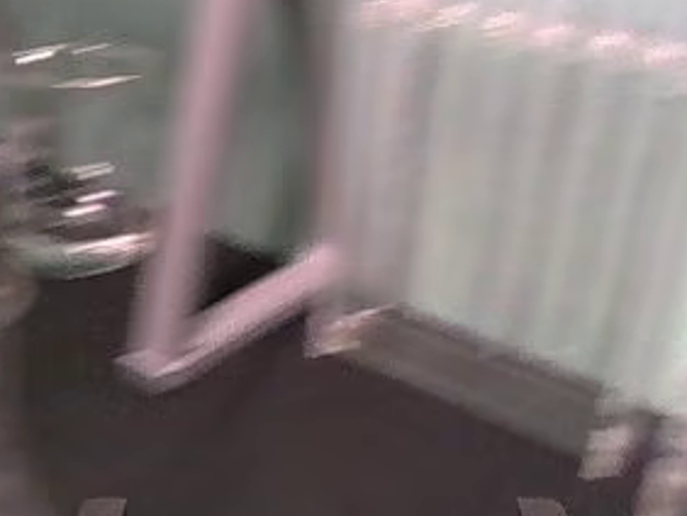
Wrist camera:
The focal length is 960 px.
Q1. Is point (91,295) less than 100 cm away from where the picture was taken? (Y/N)
A1. Y

Q2. Need depth of point (520,220) from the camera. (Unit: centimetres)
A2. about 49.5 cm

Q3. Could you work out the distance between point (520,220) and point (91,295) in centimetres?
A3. about 23.6 cm

Q4. How far does the camera sit from point (42,113) in centimetres?
A4. about 50.1 cm

Q5. Looking at this photo, what's the depth of point (620,254) in centimetres?
A5. about 47.0 cm

Q6. Work out how far point (571,200) is from the camera's viewpoint. (Unit: centimetres)
A6. about 47.6 cm

Q7. What distance is point (568,188) from the camera at in centimetres?
A7. about 47.5 cm

